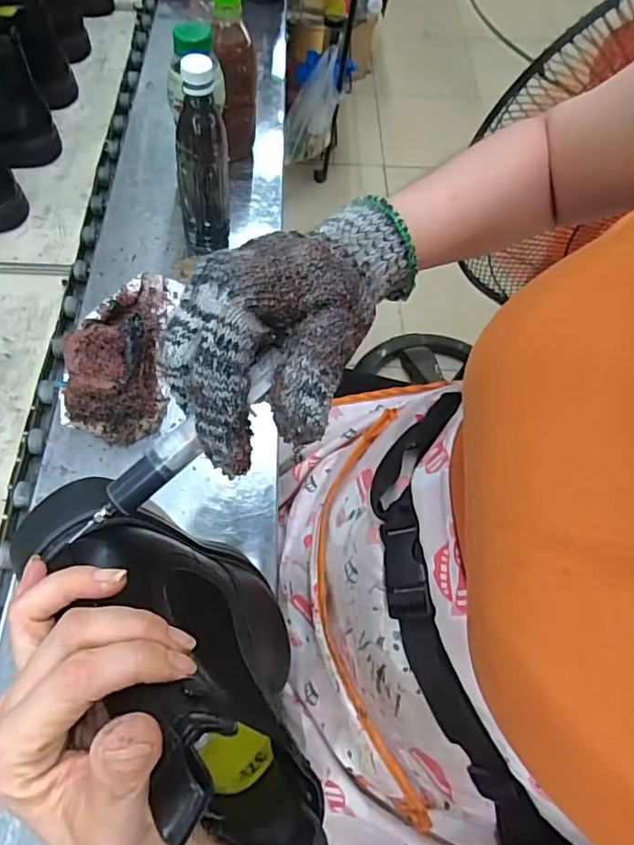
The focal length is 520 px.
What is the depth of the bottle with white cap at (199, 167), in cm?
57.3
